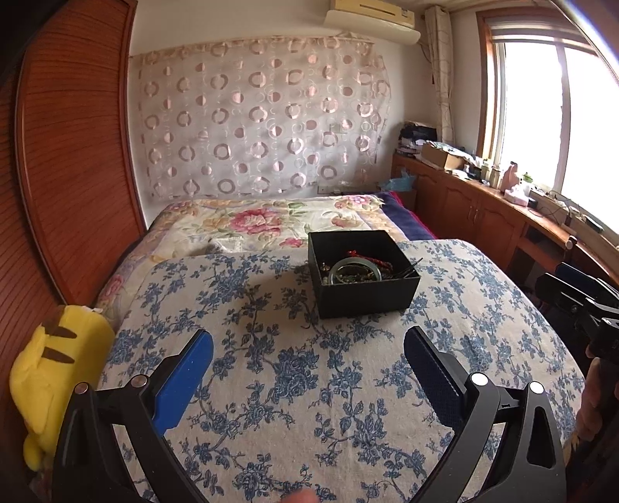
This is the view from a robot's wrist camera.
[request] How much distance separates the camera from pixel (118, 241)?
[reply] 850 millimetres
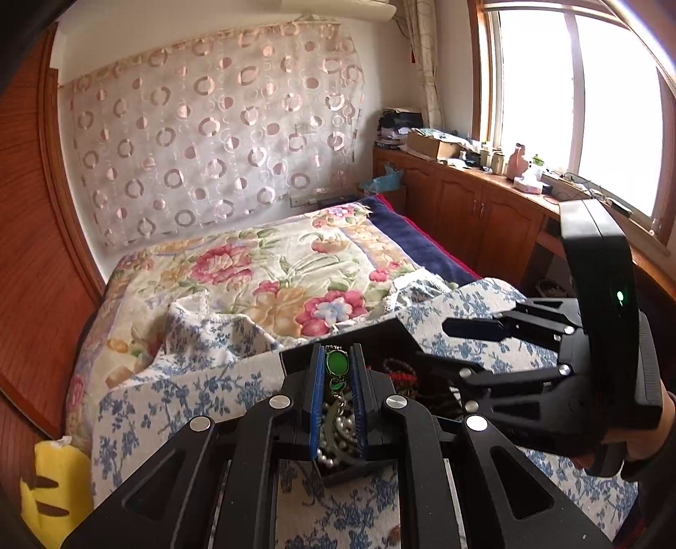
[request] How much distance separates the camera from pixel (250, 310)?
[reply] 761 millimetres
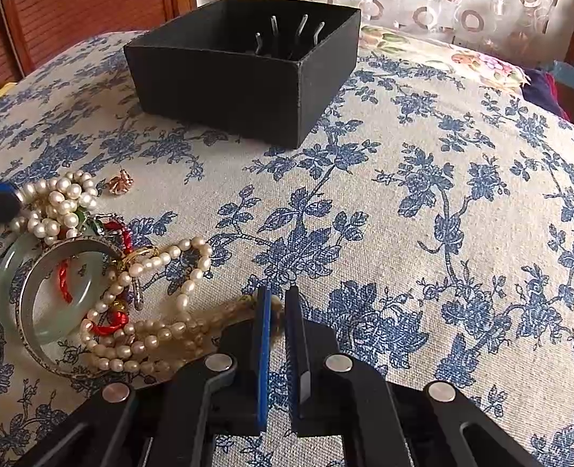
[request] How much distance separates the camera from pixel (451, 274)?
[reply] 137 millimetres
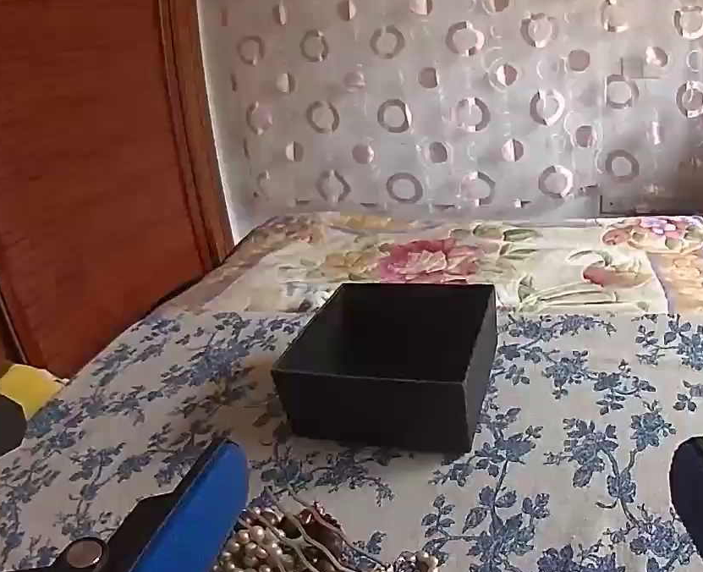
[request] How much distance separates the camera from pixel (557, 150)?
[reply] 1980 millimetres
